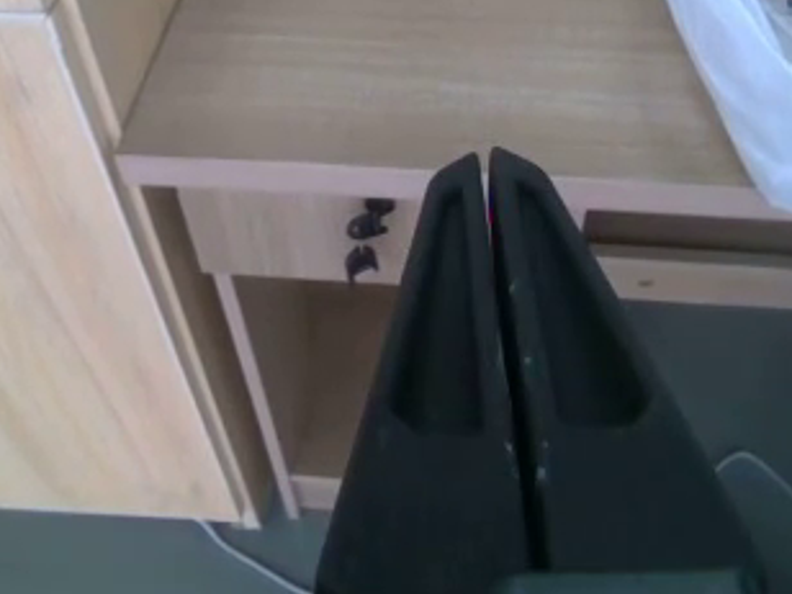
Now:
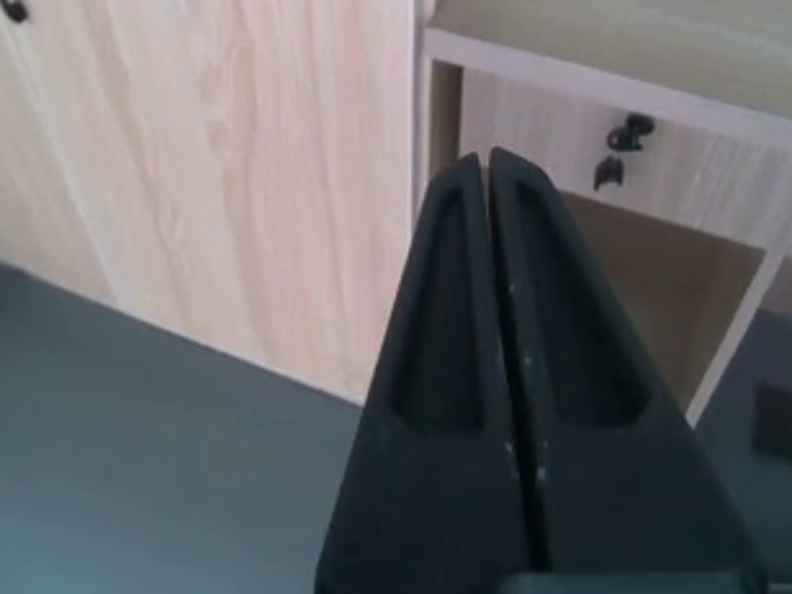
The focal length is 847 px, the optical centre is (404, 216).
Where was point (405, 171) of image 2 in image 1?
[146, 298]
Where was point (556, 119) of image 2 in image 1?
[290, 219]
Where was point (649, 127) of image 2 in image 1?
[388, 207]
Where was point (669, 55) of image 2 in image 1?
[389, 126]
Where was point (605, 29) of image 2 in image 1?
[317, 110]
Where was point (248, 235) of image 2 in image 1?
out of view
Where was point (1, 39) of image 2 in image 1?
out of view
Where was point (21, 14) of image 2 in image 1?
out of view
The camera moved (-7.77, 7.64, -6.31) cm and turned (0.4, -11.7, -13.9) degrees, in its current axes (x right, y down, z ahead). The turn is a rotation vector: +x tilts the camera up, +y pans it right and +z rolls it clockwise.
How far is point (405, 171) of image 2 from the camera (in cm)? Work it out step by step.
Same point in image 1: (146, 298)
Lens distortion: small
Corrected for the turn = (146, 298) rotated by (-0.4, 11.7, 13.9) degrees = (312, 259)
Parallax in x = 312 - 405 = -93 px
Pixels from centre = 312 - 404 = -92 px
Depth = (focal length · move right - pixels from centre · move ahead) / parallax = (847 · (-7.77) - (-92) · (-6.31)) / (-93) = (-6581.19 - 580.52) / (-93) = -7161.71 / (-93) = 77.0 cm
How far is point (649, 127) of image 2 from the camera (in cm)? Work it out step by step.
Same point in image 1: (388, 207)
Lens distortion: small
Corrected for the turn = (388, 207) rotated by (-0.4, 11.7, 13.9) degrees = (563, 230)
Parallax in y = 230 - 127 = 103 px
Pixels from centre = 230 - 216 = 14 px
Depth = (focal length · move down - pixels from centre · move ahead) / parallax = (847 · 7.64 - 14 · (-6.31)) / 103 = (6471.08 - (-88.34)) / 103 = 6559.42 / 103 = 63.7 cm
